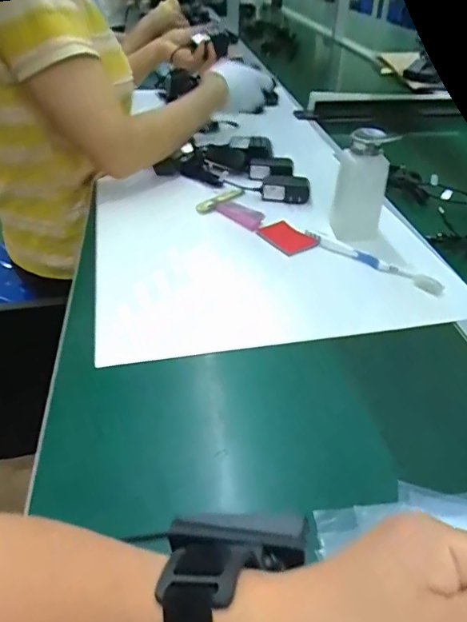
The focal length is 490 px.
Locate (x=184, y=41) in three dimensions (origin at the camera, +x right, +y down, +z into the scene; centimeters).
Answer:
(-9.7, -53.0, 95.3)

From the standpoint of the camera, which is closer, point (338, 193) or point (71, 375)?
point (71, 375)

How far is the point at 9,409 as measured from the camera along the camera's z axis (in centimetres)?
67.9

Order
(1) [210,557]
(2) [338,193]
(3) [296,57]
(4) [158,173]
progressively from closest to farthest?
(1) [210,557] < (2) [338,193] < (4) [158,173] < (3) [296,57]

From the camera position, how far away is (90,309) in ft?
1.613

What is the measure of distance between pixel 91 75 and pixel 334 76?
6.204 feet

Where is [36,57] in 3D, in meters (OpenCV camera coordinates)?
(-0.232, -0.299, 0.571)

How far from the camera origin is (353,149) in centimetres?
59.4

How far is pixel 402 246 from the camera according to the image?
2.073ft

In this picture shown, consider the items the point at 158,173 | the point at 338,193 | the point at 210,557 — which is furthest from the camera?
the point at 158,173

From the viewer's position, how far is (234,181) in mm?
766

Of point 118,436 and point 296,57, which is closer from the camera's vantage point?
point 118,436

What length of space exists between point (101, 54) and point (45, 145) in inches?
6.11

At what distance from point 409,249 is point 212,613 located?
0.534m

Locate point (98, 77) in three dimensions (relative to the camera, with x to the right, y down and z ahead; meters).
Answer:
(-0.203, -0.351, 0.730)

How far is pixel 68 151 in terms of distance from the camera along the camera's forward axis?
75.8 centimetres

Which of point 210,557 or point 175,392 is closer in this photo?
point 210,557

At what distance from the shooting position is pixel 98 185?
76.4cm

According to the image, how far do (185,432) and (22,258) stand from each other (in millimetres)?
518

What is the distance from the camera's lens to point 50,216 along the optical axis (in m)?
0.818

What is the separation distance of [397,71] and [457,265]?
42.27 inches

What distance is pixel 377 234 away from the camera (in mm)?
640

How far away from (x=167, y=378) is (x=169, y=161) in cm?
44.5
